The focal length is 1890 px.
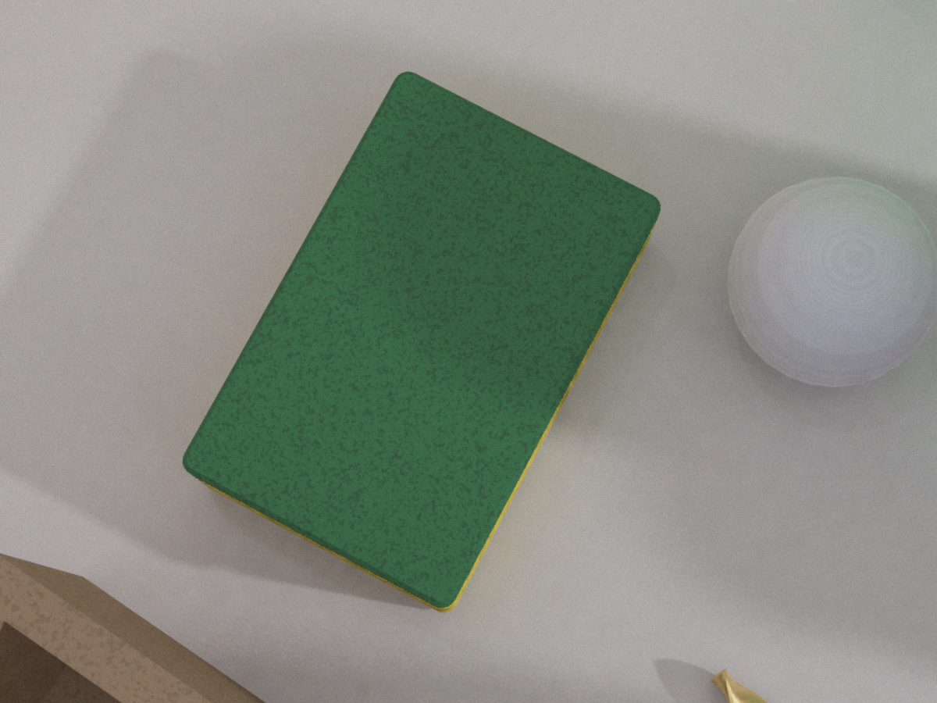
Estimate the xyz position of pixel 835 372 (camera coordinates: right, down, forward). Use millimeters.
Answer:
(73, 4, 376)

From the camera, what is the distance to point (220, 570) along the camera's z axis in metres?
0.40

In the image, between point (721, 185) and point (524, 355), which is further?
point (721, 185)

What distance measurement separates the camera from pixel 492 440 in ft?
1.22

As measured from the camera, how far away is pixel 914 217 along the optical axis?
1.235 feet

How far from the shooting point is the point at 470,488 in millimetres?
371

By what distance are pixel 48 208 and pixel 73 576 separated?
0.08 m

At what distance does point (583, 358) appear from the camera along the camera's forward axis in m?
0.38

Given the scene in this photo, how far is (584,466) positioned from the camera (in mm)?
402

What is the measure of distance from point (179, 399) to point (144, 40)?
0.08 meters

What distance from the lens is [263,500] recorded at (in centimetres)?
37.0

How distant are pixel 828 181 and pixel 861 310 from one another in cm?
2.9

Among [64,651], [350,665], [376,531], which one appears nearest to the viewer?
[64,651]

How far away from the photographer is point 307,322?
377mm

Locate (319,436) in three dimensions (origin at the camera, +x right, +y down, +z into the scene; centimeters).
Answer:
(-2.9, 1.7, 37.3)

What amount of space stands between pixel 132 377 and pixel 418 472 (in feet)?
0.24

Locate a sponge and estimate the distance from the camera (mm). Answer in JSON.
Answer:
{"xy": [423, 340], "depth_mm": 376}

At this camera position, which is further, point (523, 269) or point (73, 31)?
point (73, 31)
